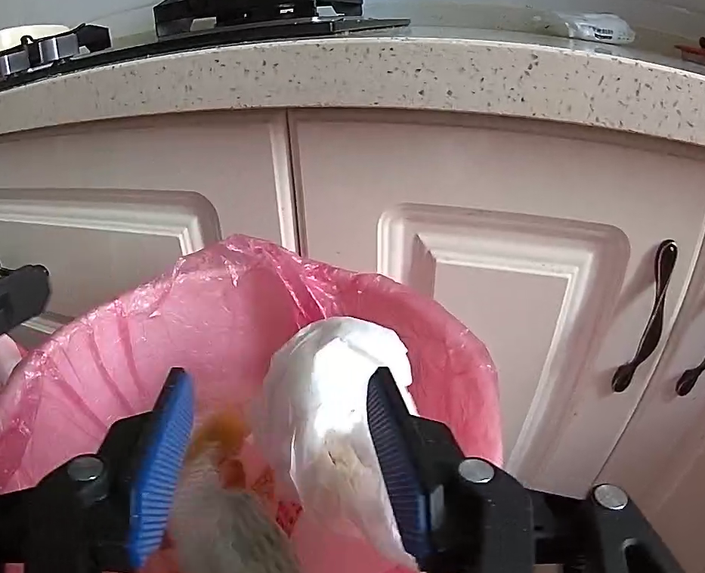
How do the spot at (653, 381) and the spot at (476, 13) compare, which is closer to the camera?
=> Checking the spot at (653, 381) against the spot at (476, 13), the one with less depth is the spot at (653, 381).
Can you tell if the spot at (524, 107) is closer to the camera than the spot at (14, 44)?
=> yep
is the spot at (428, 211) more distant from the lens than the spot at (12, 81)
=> nope
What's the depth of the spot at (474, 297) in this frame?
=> The camera sees the spot at (474, 297) at a depth of 324mm.
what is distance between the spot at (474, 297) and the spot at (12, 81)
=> Straight-line distance, the spot at (474, 297) to the spot at (12, 81): 500mm.
